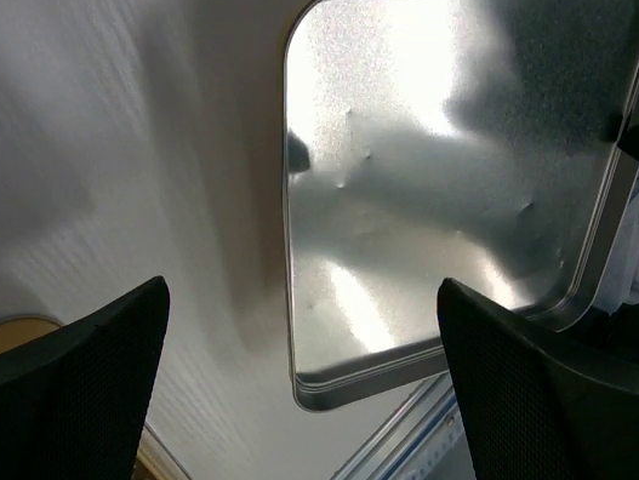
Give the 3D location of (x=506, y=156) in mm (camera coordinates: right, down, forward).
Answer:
(85, -38, 217)

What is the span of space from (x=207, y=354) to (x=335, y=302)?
0.068 meters

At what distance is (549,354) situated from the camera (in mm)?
88

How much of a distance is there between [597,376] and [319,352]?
16.3 centimetres

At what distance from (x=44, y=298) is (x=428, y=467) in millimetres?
409

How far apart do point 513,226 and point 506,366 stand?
6.09 inches

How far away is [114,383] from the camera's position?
0.342 feet

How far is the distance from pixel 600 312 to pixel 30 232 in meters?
0.446

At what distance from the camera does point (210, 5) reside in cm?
17.2

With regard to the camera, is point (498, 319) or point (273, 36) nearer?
point (498, 319)

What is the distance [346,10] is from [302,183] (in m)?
0.064

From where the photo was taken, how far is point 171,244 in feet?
0.644

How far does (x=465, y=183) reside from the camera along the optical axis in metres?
0.216

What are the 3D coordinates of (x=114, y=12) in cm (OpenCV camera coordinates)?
(-6.7, -7.4, 15.2)

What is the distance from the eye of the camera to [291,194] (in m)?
0.188

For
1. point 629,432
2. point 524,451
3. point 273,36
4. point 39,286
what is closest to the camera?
point 629,432

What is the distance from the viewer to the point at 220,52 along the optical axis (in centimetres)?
18.0

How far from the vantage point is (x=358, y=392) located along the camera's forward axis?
0.783 feet

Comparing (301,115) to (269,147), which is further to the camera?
(269,147)

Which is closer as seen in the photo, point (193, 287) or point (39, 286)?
point (39, 286)

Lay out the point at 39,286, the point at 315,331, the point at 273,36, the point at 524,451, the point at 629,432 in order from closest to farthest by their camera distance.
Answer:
the point at 629,432 < the point at 524,451 < the point at 39,286 < the point at 273,36 < the point at 315,331

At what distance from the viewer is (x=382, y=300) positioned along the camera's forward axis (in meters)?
0.231

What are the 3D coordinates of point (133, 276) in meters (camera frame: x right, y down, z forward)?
(-0.075, 0.015, 0.191)
